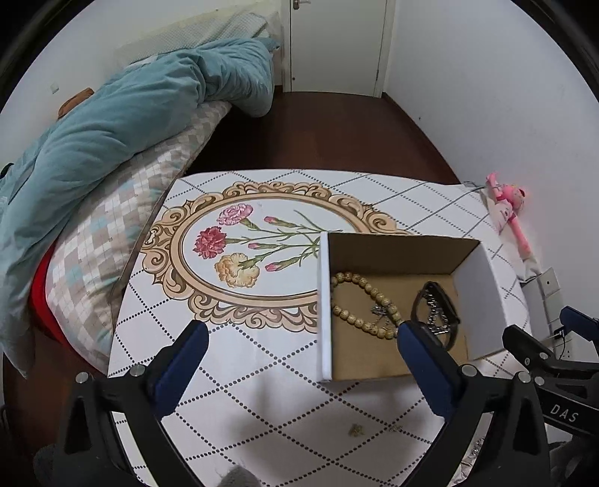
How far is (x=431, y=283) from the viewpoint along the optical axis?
0.207 metres

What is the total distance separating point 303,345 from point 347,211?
7.04 inches

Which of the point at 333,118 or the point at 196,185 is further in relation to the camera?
the point at 333,118

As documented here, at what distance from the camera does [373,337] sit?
0.679 feet

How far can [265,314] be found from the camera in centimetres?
22.2

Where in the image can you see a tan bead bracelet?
(359,300)

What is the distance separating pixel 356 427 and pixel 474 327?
0.160m

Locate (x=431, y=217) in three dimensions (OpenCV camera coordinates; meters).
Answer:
(0.192, -0.054, 0.298)

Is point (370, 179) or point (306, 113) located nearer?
point (370, 179)

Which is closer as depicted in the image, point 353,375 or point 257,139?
point 353,375

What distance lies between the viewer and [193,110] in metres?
0.427

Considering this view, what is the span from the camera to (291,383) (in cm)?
18.5

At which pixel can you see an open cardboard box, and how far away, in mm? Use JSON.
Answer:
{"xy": [325, 300], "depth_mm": 157}

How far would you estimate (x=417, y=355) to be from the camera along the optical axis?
0.084 metres

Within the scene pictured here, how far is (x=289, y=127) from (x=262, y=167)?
0.445 m

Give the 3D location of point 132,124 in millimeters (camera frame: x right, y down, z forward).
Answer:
(-294, -225, 273)

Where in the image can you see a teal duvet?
(112,127)

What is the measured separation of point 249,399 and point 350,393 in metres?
0.093

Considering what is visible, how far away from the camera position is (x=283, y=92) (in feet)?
5.586

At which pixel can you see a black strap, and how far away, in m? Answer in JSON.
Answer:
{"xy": [438, 300], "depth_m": 0.206}

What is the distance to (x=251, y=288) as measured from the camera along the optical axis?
0.777ft

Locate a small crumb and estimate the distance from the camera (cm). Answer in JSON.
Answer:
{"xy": [356, 431], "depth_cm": 15.8}
